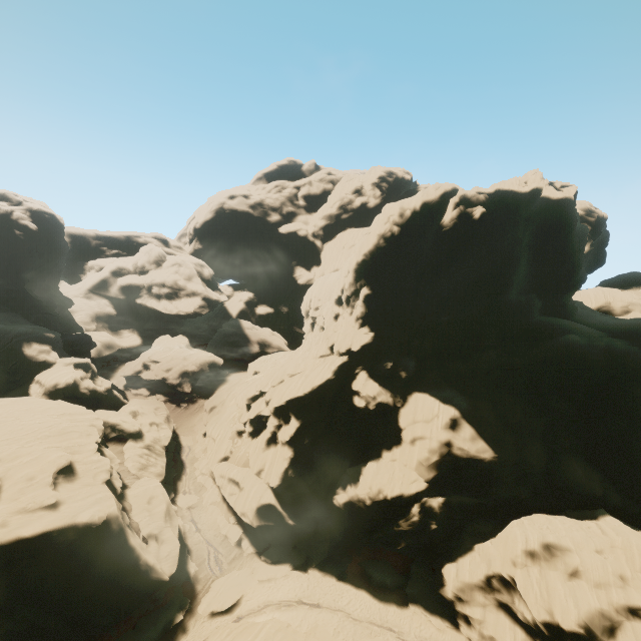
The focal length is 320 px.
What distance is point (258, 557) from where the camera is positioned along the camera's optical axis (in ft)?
117

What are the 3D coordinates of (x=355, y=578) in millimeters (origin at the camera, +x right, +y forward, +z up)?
(3639, 33750, -27158)

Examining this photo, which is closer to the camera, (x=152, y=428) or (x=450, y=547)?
(x=450, y=547)

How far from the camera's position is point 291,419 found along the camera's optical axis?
125 feet

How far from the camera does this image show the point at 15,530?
23.7 meters

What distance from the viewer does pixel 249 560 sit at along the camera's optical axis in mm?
35344

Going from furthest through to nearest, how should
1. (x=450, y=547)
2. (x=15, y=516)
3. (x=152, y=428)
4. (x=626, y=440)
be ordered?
1. (x=152, y=428)
2. (x=626, y=440)
3. (x=450, y=547)
4. (x=15, y=516)

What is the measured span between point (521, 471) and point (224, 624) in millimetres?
32016

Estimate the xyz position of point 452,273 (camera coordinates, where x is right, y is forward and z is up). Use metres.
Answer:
(15.74, 38.31, 5.57)

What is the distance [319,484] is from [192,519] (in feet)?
55.0

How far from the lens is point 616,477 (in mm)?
32844

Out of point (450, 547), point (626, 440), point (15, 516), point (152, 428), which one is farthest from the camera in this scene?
point (152, 428)

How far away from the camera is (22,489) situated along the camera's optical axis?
2658 cm

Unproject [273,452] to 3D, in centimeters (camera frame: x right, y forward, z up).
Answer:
(-587, 4038, -1659)

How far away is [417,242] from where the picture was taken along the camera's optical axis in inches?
1569

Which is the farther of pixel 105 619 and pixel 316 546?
pixel 316 546

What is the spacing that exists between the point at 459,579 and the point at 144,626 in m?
27.3

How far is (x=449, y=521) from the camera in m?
31.7

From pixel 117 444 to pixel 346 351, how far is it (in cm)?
3188

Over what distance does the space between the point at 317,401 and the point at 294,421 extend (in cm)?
361

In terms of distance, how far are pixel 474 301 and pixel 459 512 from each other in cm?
2407

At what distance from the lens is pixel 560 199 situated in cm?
4194

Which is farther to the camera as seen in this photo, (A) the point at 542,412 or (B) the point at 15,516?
(A) the point at 542,412
